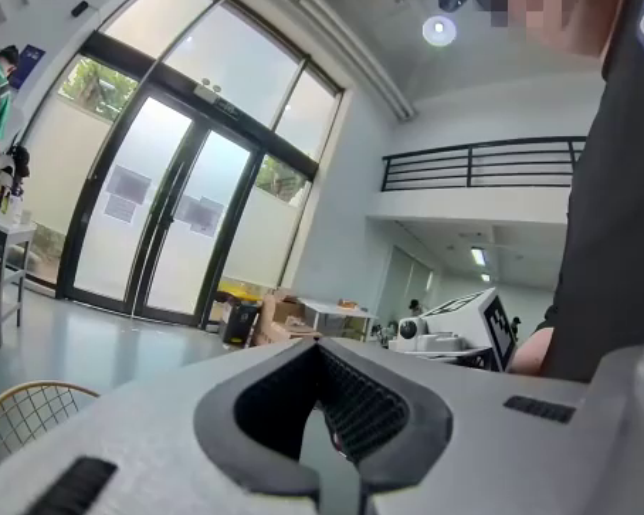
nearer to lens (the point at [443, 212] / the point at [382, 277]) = point at [443, 212]
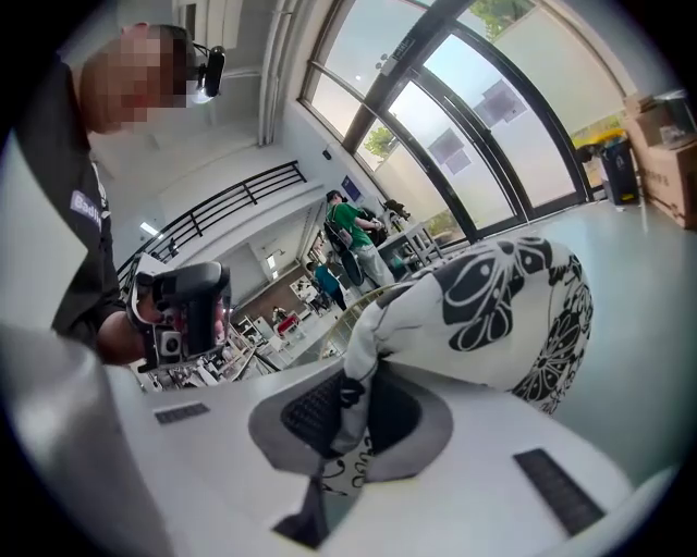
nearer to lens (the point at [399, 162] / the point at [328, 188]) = point at [399, 162]
